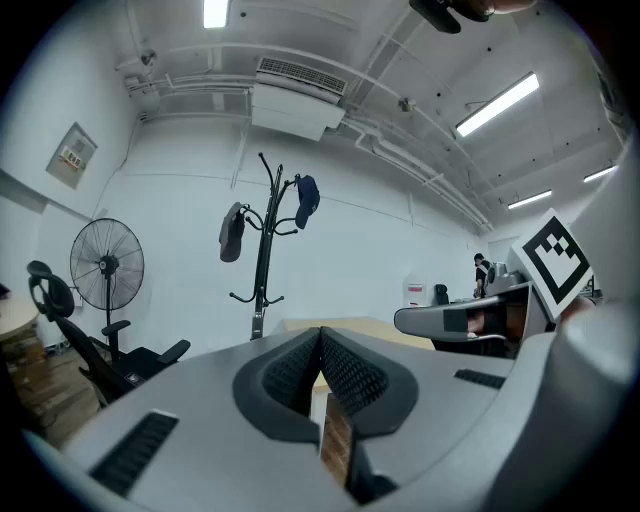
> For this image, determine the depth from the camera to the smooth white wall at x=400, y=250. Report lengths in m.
2.18 meters
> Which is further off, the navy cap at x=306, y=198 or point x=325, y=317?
Point x=325, y=317
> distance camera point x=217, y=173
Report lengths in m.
1.45 meters
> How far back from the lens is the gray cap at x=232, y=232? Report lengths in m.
0.74 meters
